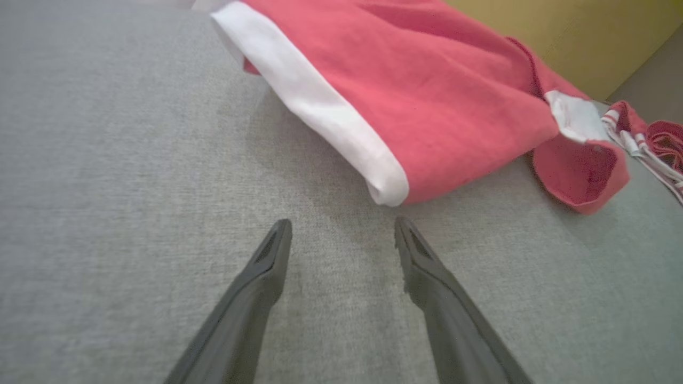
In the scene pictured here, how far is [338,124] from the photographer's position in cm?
10.0

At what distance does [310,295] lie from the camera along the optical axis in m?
0.10

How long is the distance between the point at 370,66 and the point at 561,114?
0.454 ft

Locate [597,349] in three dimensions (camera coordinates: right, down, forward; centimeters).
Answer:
(12.6, 7.2, 12.2)

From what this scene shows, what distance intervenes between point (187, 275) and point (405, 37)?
0.448 ft

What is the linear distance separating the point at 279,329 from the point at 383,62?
0.383 feet

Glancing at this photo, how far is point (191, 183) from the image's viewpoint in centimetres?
11.6

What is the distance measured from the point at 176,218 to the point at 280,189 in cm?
4.5

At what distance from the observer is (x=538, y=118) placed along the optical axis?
14.0 centimetres

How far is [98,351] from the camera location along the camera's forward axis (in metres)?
0.08

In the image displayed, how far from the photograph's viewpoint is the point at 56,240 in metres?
0.09

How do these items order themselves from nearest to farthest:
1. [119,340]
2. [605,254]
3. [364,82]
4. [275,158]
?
[119,340] → [364,82] → [275,158] → [605,254]

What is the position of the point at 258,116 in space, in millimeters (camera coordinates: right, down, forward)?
(-50, -52, 154)

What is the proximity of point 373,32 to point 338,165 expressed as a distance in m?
0.07

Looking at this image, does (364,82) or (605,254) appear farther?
(605,254)

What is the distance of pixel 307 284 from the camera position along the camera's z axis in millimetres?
104

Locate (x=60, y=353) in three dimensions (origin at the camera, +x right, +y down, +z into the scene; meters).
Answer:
(-0.086, 0.045, 0.073)

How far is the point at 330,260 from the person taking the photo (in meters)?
0.11

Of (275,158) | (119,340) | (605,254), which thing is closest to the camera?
(119,340)

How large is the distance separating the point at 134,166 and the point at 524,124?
0.19 m

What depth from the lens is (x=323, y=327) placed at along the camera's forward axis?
0.10 m

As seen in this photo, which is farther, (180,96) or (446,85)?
(180,96)

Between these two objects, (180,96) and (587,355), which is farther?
(180,96)
